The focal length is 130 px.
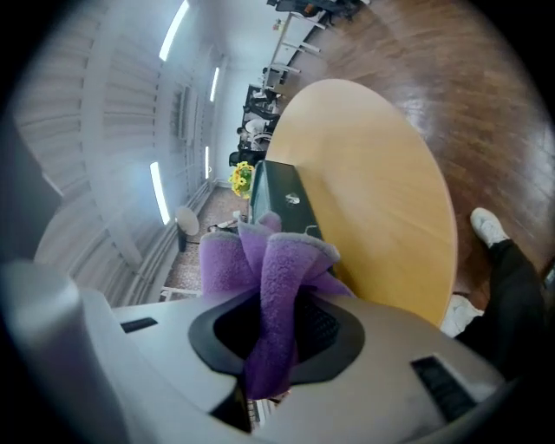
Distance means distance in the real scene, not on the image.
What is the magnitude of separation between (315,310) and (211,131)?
17.578 feet

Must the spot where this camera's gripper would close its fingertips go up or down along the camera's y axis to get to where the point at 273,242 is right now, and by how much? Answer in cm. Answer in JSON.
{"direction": "up", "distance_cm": 3.8}

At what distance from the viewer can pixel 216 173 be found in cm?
477.6

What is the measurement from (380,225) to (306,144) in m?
0.213

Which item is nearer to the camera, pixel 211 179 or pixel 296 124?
pixel 296 124

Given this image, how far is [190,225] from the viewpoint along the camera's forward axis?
55.9cm

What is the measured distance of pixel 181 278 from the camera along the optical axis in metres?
2.188

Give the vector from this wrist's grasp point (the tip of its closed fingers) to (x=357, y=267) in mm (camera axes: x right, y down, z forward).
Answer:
(80, -8, 3)

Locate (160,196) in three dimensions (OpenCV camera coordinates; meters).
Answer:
(-2.102, -0.421, 1.834)

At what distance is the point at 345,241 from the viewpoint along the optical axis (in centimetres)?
13.0

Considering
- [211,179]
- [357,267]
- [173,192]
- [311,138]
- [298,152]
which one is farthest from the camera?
[211,179]

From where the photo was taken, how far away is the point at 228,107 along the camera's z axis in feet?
10.964

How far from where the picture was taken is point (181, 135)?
2.604m

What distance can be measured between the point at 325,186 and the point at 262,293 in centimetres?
15.4

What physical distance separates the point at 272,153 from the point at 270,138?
69.27 inches

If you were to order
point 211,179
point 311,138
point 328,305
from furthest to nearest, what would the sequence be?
point 211,179
point 311,138
point 328,305

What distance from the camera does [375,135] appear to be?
9.8cm

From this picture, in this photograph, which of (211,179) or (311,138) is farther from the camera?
(211,179)

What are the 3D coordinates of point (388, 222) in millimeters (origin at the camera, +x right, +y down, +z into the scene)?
(86, 2, 87)

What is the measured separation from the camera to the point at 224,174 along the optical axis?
191.79 inches

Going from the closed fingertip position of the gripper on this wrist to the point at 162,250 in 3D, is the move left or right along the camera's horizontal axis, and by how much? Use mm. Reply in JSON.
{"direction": "left", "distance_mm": 2489}

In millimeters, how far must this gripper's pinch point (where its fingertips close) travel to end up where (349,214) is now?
103

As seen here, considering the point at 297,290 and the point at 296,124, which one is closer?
the point at 297,290

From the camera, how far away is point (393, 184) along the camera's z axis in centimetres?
8.4

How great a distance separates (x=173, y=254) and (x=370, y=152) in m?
3.588

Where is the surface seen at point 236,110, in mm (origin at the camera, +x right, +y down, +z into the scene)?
(-1436, -3617, 3469)

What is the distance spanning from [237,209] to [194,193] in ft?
5.314
